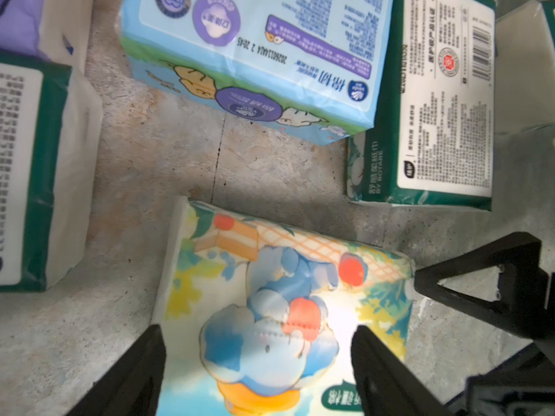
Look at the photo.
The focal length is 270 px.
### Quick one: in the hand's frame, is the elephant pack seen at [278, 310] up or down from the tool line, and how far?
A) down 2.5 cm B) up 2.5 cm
A

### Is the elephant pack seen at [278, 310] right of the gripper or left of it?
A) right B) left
A

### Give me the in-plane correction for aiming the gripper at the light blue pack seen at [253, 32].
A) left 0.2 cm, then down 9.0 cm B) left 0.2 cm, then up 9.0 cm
B

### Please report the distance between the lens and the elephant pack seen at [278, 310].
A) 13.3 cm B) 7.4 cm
A

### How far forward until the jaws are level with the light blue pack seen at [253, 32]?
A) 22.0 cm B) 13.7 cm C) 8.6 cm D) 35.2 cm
C

